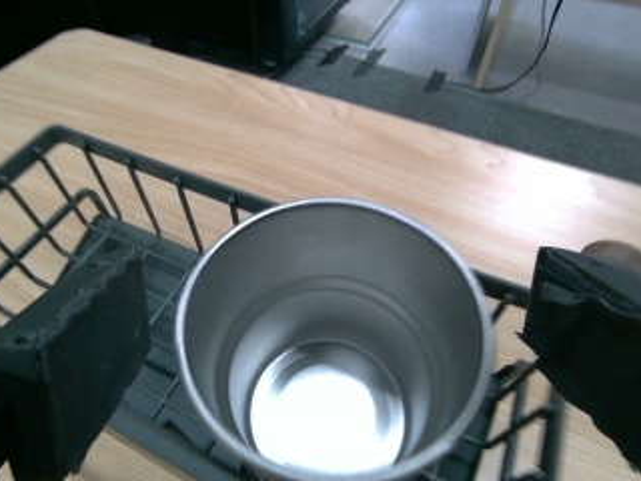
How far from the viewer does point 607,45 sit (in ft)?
4.700

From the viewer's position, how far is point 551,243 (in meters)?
0.283

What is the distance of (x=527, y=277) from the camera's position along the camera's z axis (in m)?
0.268

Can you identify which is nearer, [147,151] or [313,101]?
[147,151]

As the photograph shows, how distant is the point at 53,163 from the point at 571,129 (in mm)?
1273

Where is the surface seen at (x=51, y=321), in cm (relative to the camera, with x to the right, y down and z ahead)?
(-3.9, 1.2, 6.1)

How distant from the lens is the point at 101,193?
311 millimetres

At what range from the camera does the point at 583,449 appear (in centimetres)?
21.1

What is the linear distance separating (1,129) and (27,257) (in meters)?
0.154

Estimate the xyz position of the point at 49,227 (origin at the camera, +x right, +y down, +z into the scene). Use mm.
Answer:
(-140, -7, 217)

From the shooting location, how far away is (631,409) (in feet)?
0.224

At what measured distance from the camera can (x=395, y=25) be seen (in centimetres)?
141.1

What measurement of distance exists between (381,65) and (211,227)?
4.091 ft

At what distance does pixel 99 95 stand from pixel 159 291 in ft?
0.803

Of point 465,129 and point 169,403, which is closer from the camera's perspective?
point 169,403

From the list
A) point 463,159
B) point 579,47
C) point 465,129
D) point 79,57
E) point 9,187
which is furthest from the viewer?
point 579,47

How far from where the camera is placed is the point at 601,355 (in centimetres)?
7.3
